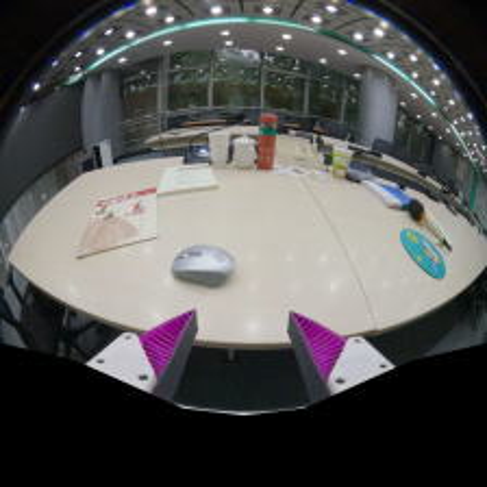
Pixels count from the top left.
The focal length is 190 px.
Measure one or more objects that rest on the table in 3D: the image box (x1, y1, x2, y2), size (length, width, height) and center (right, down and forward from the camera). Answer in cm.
1. silver computer mouse: [172, 246, 235, 287], [9.3, 5.3, 3.4], [-6.2, 3.6, 28.5] cm

